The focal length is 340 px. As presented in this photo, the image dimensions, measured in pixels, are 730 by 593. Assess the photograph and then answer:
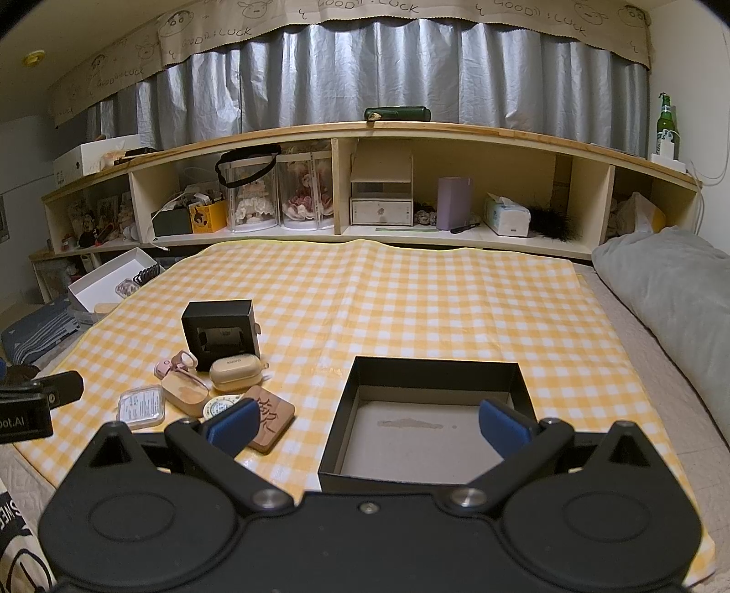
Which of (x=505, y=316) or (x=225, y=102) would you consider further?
(x=225, y=102)

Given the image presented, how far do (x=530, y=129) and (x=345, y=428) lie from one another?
1076mm

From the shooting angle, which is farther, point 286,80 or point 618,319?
point 286,80

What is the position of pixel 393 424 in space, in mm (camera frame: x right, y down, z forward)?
(26, 134, 404)

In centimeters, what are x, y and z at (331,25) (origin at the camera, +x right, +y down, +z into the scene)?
(-14.1, -98.3, 82.9)

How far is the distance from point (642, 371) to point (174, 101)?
1.679 metres

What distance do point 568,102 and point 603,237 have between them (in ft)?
1.699

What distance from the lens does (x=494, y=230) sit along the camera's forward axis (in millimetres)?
900

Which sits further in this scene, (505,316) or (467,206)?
(467,206)

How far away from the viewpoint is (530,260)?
0.758 metres

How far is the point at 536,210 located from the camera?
93.2 centimetres

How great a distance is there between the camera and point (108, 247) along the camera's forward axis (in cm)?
99.4

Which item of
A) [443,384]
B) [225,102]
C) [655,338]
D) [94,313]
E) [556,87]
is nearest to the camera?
[443,384]

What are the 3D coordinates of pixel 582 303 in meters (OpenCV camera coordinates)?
(0.449, -0.028, 0.626)

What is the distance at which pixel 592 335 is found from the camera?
0.538 m

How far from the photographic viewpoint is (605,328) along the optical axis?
0.551 m

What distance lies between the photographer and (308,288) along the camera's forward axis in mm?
691

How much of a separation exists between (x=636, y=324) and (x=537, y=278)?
25.6 cm

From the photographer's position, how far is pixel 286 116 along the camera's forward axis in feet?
3.252

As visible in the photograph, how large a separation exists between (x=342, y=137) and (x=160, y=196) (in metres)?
0.745

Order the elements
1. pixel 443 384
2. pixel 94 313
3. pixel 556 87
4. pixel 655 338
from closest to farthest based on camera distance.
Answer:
pixel 443 384
pixel 655 338
pixel 94 313
pixel 556 87

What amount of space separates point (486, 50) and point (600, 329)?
3.041 ft

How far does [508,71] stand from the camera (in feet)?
2.730
